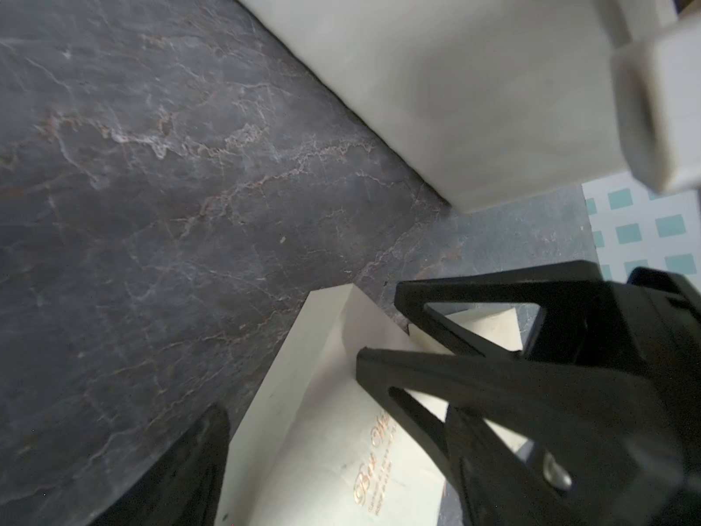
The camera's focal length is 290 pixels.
Camera distance of the surface at (151, 295)? Measure in inches. Answer: 4.3
Camera distance of the surface at (302, 413)? Measure in inches. Answer: 4.0
Camera distance of the surface at (501, 43)? Measure in inches. Answer: 5.0
Camera distance of the surface at (217, 309)? Measure in inches. Answer: 4.8
